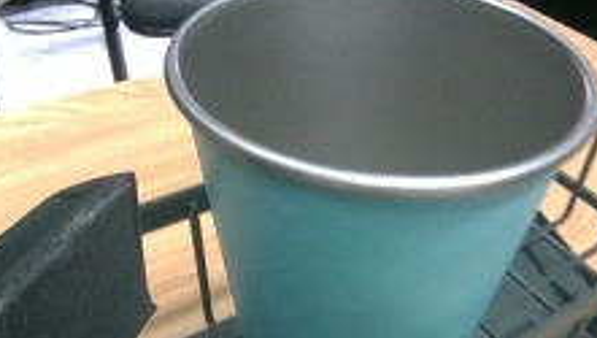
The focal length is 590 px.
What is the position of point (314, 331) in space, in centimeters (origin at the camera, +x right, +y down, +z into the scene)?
(0.4, 3.4, 12.2)

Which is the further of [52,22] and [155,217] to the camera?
[52,22]

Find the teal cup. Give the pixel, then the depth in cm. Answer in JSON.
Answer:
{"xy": [382, 228], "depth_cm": 9.6}

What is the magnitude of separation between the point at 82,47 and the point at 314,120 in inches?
66.44

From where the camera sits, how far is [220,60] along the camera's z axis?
141 mm

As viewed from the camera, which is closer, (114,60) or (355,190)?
(355,190)

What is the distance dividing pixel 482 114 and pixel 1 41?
1.771 m

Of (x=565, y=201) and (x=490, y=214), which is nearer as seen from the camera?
(x=490, y=214)

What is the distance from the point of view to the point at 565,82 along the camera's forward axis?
12.5 centimetres

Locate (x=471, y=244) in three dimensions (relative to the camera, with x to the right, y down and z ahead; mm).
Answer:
(31, 14, 103)

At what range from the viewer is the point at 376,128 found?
0.572 feet

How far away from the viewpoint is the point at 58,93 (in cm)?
151.6

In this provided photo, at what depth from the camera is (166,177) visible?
1.123 ft

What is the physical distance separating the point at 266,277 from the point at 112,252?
0.037 meters

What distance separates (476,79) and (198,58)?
0.237ft

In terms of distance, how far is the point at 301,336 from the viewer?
126mm

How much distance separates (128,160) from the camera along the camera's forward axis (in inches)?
13.95

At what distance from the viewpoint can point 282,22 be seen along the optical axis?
0.155 m
